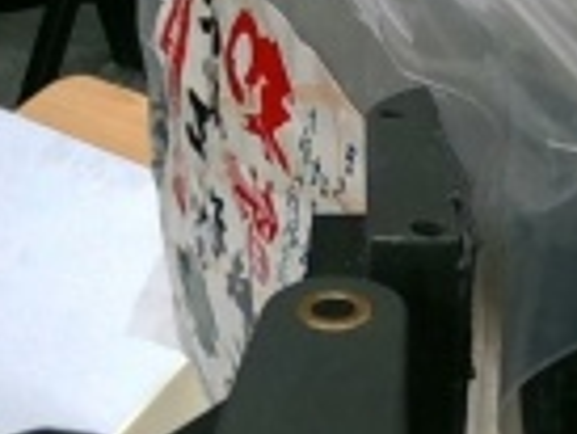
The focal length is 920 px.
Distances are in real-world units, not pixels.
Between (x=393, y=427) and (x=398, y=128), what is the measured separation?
1.78 inches

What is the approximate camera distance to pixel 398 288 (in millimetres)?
81

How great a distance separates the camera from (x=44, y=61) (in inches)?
64.41

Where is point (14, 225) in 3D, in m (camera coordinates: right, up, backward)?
(-0.163, -0.003, -0.578)

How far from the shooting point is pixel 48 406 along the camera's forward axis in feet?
1.579

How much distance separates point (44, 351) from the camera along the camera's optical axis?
50.6 centimetres

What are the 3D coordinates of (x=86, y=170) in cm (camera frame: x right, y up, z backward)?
(-12.7, 3.2, -60.5)

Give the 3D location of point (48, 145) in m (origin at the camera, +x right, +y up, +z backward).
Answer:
(-0.158, 0.050, -0.631)

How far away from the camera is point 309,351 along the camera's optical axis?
0.068 metres

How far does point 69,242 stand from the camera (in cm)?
56.0

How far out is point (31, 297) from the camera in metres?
0.535

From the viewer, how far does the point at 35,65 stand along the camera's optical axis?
64.60 inches

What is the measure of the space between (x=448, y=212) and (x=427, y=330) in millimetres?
11

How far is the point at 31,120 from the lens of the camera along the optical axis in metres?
0.652
